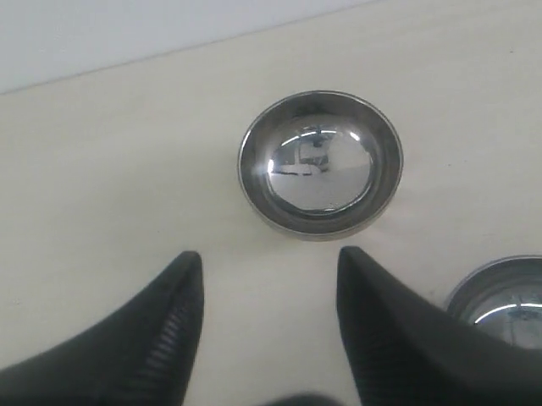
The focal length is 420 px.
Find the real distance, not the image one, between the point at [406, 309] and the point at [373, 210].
about 262 mm
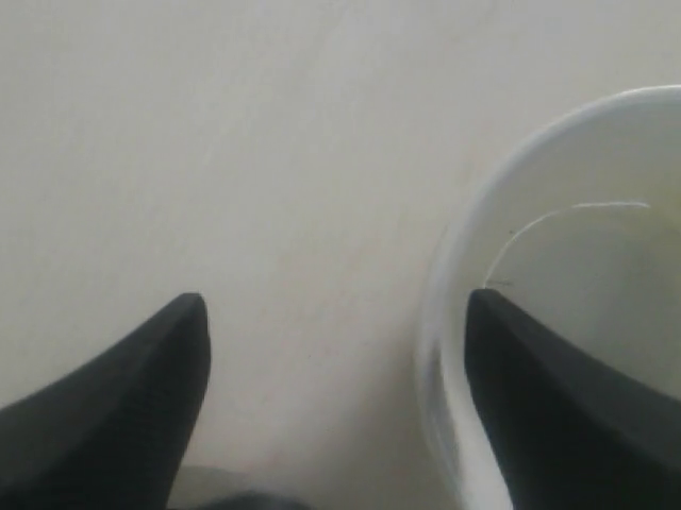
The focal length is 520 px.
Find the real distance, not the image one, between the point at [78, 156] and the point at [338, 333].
about 105 mm
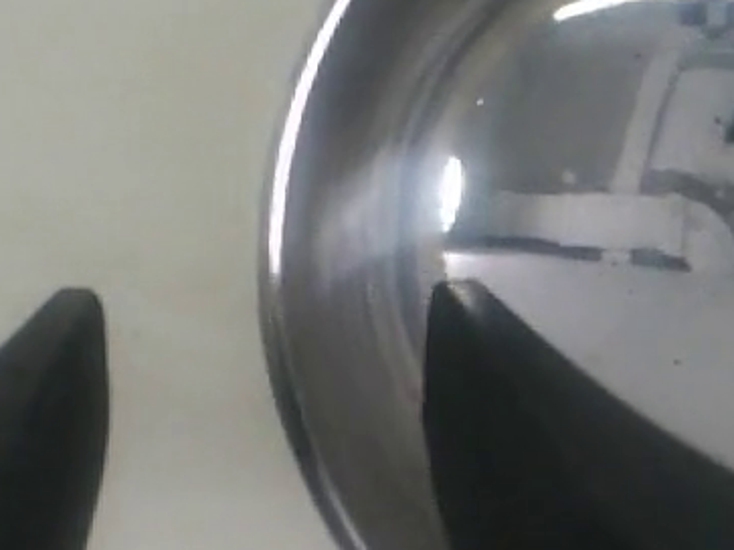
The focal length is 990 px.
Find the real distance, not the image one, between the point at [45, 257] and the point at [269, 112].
about 54 mm
